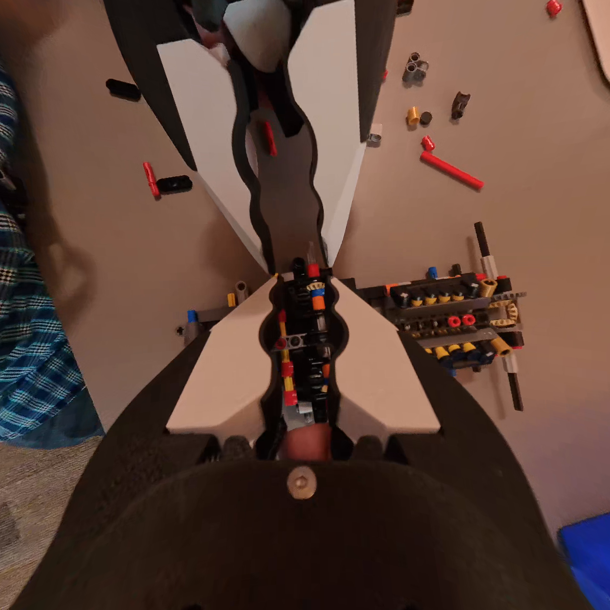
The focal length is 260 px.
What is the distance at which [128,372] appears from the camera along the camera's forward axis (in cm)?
17.5

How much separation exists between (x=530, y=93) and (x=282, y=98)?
0.178m

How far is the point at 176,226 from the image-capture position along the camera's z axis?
181 millimetres

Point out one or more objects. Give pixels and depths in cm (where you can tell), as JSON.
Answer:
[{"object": "grey connector", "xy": [414, 67], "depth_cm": 17.8}, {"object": "red axle", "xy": [450, 170], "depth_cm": 17.7}, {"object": "red pin", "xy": [150, 178], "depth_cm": 17.7}, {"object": "plaid sleeve", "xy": [30, 346]}, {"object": "black pin", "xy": [173, 183], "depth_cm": 17.8}]

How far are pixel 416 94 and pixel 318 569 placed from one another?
25.3cm

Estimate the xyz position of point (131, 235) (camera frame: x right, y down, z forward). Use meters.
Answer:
(-0.122, -0.049, 0.181)

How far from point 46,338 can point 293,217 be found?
9.22 inches

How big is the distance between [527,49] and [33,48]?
1.181ft

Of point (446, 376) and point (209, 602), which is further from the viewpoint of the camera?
point (446, 376)

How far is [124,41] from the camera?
0.091 m

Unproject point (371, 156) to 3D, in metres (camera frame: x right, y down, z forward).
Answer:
(0.047, -0.106, 0.182)

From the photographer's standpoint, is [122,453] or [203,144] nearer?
[122,453]

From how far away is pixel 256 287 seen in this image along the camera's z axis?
178mm

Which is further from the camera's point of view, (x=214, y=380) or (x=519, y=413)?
(x=519, y=413)

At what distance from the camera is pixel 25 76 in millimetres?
187

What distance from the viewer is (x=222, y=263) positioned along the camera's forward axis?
0.179 meters

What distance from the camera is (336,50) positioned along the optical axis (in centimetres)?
9.0

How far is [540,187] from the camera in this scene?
179 mm
